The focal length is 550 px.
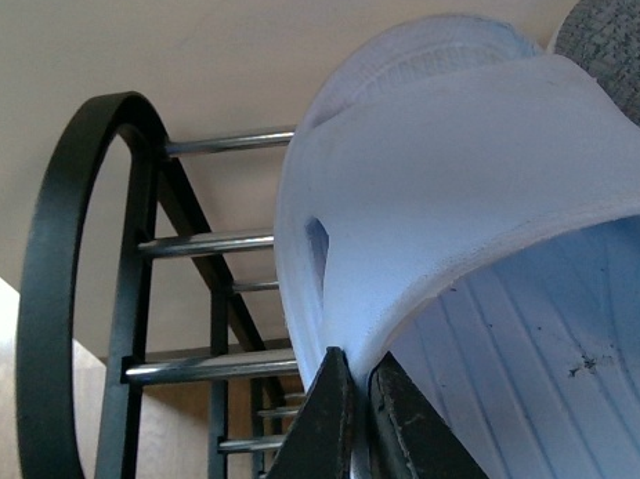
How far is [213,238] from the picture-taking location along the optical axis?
0.781 feet

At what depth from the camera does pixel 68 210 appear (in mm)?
167

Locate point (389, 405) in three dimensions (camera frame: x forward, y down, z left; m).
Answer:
(0.080, 0.024, -0.010)

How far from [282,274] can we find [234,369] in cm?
8.3

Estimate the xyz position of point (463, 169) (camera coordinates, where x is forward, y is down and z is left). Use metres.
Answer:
(0.097, -0.012, -0.025)

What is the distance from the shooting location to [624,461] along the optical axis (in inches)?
5.25

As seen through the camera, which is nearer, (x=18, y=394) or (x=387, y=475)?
(x=387, y=475)

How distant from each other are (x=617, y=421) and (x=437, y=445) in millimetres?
91

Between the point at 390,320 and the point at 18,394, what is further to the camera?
the point at 18,394

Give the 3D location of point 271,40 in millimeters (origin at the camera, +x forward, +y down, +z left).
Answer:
(266, -96, 23)

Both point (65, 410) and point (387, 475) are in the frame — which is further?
point (65, 410)

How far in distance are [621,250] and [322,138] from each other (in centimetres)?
8.7

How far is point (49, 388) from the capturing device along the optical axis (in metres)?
0.147

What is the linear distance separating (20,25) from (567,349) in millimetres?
258

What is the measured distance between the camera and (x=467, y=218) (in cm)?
8.7

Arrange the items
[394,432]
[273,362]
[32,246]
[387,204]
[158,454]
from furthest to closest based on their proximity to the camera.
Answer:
[158,454] > [273,362] > [32,246] > [387,204] > [394,432]

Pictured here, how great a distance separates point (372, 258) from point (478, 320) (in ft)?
0.246

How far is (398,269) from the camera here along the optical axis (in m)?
0.088

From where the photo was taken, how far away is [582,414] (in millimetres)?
141

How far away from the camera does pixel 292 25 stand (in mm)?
259

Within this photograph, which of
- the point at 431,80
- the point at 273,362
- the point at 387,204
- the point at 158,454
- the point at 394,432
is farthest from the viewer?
the point at 158,454

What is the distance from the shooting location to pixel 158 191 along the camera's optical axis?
0.840 ft

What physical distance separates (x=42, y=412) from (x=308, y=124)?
0.345 feet
